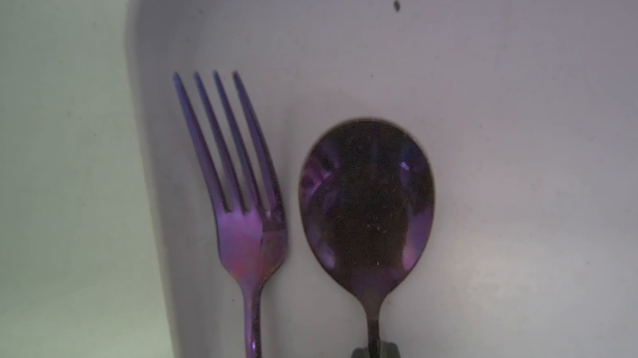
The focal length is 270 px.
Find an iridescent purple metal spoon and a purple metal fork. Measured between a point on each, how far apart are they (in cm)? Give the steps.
Iridescent purple metal spoon: at (365, 194), depth: about 8.5 cm
Purple metal fork: at (251, 227), depth: about 8.6 cm
Difference in the image plane: about 3.8 cm
Depth difference = 8.6 - 8.5 = 0.1 cm
Straight-line distance = sqrt(difference in the image plane^2 + depth difference^2) = sqrt(3.8^2 + 0.1^2) = 3.8 cm
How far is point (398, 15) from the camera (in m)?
0.084
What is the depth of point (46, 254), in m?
0.097
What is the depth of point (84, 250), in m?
0.097
